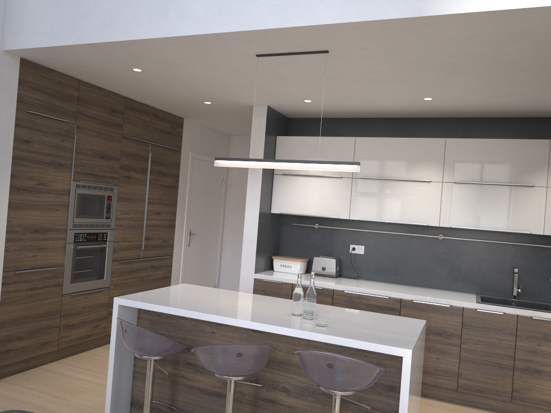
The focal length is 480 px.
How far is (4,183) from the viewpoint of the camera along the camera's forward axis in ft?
11.8

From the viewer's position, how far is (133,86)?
4306mm

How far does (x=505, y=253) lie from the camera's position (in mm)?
4354

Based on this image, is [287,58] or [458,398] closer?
[287,58]

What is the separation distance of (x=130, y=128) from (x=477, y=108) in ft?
10.8

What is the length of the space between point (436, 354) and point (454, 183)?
4.88 ft

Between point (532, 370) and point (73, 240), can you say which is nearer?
point (532, 370)

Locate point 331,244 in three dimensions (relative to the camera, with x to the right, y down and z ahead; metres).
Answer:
(0.58, 0.40, 4.98)

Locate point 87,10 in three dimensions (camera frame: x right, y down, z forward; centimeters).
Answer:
(-126, -132, 321)

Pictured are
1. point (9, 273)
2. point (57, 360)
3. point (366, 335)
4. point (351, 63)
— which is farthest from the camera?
point (57, 360)

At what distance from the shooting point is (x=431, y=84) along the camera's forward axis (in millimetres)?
3537

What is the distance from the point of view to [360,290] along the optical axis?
4239mm

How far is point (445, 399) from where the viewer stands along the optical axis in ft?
13.0

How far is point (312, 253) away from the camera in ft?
16.6

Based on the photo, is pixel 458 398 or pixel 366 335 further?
pixel 458 398

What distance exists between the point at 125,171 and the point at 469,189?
329 cm

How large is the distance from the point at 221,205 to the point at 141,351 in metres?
4.09

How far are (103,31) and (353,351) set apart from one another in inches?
101

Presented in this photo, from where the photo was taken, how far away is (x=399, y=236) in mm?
4717

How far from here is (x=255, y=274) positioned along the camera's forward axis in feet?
15.2

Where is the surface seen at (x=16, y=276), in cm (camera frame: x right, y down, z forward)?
(-203, 55, 375)

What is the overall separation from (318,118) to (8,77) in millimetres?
2884

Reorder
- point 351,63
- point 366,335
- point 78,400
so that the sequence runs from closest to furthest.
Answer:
point 366,335 < point 351,63 < point 78,400
